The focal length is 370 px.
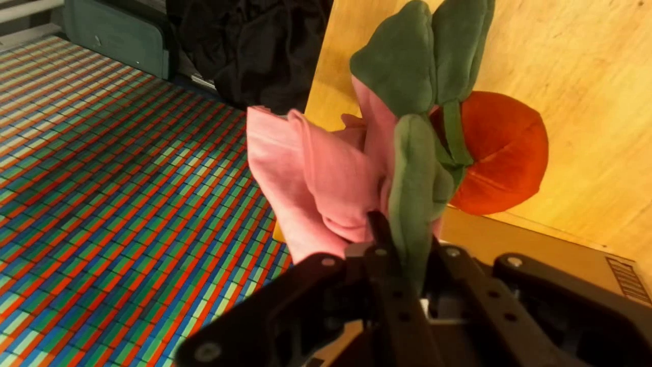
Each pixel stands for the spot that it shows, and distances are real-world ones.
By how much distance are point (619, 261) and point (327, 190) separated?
1.720 ft

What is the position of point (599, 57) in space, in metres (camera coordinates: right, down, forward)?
(0.281, -0.133, 0.386)

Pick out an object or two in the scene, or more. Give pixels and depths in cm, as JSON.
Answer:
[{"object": "red-orange ball", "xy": [501, 158], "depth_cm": 18.7}]

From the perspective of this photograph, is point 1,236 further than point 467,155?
Yes

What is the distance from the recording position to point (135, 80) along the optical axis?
131.7cm

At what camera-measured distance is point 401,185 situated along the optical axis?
145 mm

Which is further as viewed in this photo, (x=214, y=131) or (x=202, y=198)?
(x=214, y=131)

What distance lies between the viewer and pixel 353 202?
0.601ft

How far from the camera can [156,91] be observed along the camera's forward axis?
1.310 metres

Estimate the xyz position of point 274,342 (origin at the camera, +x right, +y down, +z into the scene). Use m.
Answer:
(-0.013, 0.038, 0.091)

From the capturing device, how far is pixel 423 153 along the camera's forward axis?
0.147 meters

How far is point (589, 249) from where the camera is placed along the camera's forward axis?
0.518 meters

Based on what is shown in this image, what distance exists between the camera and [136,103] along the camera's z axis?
4.033 ft

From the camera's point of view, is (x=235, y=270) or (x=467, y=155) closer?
(x=467, y=155)

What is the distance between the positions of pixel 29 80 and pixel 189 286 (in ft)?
2.900

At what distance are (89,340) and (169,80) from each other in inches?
38.27

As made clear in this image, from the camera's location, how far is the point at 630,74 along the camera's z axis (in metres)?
0.388

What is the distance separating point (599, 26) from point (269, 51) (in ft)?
3.486
